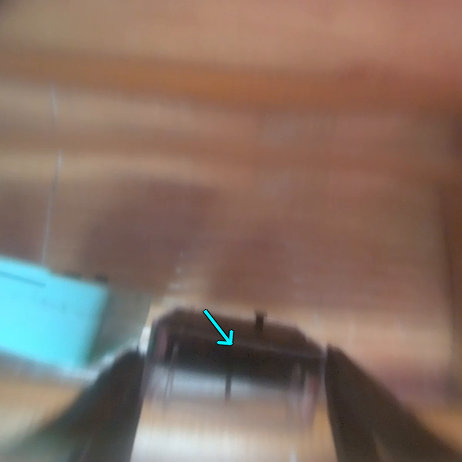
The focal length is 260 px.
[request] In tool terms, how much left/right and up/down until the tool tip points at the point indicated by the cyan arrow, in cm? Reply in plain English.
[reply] Shift 0 cm to the left and 2 cm up.
